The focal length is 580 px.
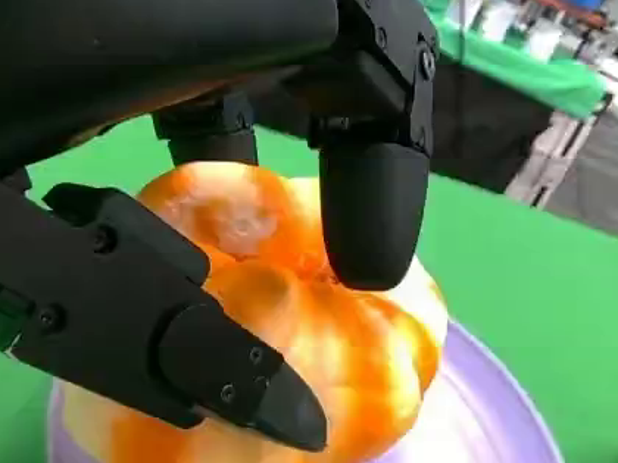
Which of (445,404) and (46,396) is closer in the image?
(46,396)

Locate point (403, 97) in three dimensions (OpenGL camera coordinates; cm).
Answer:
(2.1, 2.9, -12.4)

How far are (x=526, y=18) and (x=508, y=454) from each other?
0.91 m

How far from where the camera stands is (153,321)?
9.2cm

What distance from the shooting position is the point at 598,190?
114.59 inches

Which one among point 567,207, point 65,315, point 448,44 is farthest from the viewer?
point 567,207

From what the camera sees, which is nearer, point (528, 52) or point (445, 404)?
point (445, 404)

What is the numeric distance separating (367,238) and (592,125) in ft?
3.18

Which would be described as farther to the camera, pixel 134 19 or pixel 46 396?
pixel 46 396

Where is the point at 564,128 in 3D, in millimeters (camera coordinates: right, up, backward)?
(431, 175, -945)

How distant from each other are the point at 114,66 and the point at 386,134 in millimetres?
75

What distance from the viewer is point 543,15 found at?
0.96 metres

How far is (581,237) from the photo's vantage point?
20.44 inches

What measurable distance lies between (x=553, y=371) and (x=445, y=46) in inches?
26.78

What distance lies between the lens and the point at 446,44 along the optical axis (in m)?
0.89

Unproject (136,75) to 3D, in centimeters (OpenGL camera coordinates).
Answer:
(-1.9, 1.8, -6.6)

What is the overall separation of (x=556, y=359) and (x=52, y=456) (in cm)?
27.6

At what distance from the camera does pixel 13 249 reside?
7.7 cm

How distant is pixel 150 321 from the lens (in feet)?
0.30

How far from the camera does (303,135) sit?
958 millimetres

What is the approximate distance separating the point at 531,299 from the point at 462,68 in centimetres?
61.0

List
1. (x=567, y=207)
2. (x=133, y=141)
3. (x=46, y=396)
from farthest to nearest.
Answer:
(x=567, y=207) → (x=133, y=141) → (x=46, y=396)

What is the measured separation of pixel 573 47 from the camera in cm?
101.1
